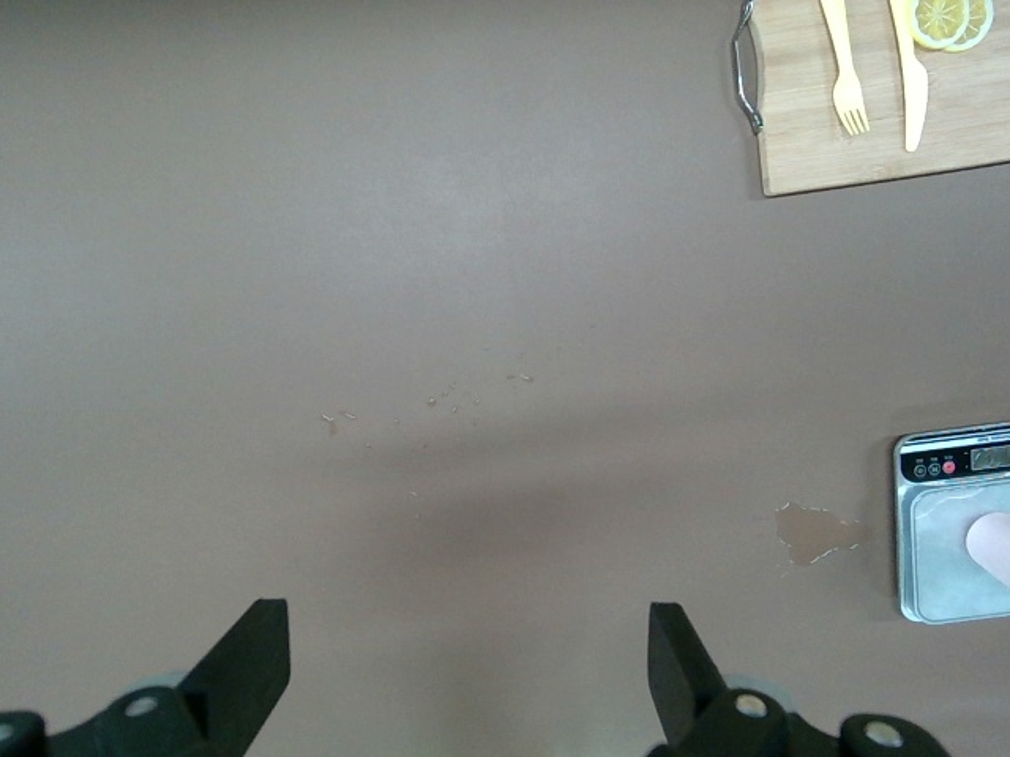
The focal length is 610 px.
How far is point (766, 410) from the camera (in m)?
0.620
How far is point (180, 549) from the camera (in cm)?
63.5
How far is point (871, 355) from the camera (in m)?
0.612
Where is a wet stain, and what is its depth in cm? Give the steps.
Location: (811, 535)
Endpoints: (778, 530), (855, 547)
Span in pixels = sqrt((855 - 778)^2 + (547 - 530)^2) = 79 px
Actual span ≈ 8.6 cm
Distance = focal length * actual span / span in pixels = 610 * 8.6 / 79 = 66.4 cm
